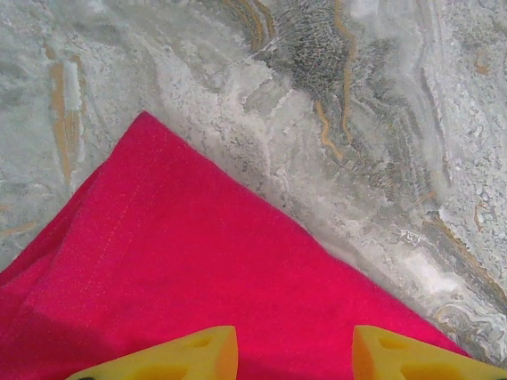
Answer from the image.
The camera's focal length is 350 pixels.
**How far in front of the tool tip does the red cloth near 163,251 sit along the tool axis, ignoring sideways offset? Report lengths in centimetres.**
5.9 cm.

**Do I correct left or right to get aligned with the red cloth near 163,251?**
Left.

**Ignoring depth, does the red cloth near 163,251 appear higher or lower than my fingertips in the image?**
Higher.

